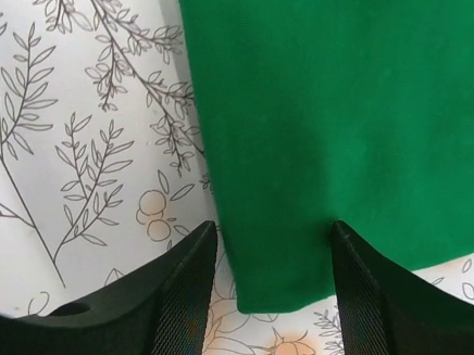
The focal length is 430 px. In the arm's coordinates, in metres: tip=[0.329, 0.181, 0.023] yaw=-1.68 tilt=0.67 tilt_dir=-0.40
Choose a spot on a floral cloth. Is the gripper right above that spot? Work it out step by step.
Floral cloth: pixel (66, 165)
Where the gripper would land: (269, 225)
Offset right in the image: about -0.067 m
Offset up in the image: about 0.024 m
Image right, in the arm's axes = (cos(yaw), sin(yaw)) = (cos(-1.68), sin(-1.68)) = (-0.109, -0.994)
Image up, in the arm's axes = (-sin(yaw), cos(yaw)) = (0.994, -0.109)
Move = offset right * image right + offset up * image up = -0.067 * (-0.109, -0.994) + 0.024 * (0.994, -0.109) = (0.031, 0.064) m
New position = tip + move = (0.329, 0.181) + (0.031, 0.064) = (0.360, 0.245) m
Distance to move = sqrt(0.031^2 + 0.064^2) = 0.071 m
Lined up (within 0.02 m)? 0.071 >= 0.02, so no
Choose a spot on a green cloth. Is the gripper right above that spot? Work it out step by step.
Green cloth: pixel (408, 72)
Where the gripper would land: (269, 225)
Offset right in the image: about 0.048 m
Offset up in the image: about 0.055 m
Image right, in the arm's axes = (cos(yaw), sin(yaw)) = (cos(-1.68), sin(-1.68)) = (-0.109, -0.994)
Image up, in the arm's axes = (-sin(yaw), cos(yaw)) = (0.994, -0.109)
Move = offset right * image right + offset up * image up = 0.048 * (-0.109, -0.994) + 0.055 * (0.994, -0.109) = (0.049, -0.054) m
New position = tip + move = (0.329, 0.181) + (0.049, -0.054) = (0.378, 0.127) m
Distance to move = sqrt(0.049^2 + (-0.054)^2) = 0.073 m
Lined up (within 0.02 m)? 0.073 >= 0.02, so no
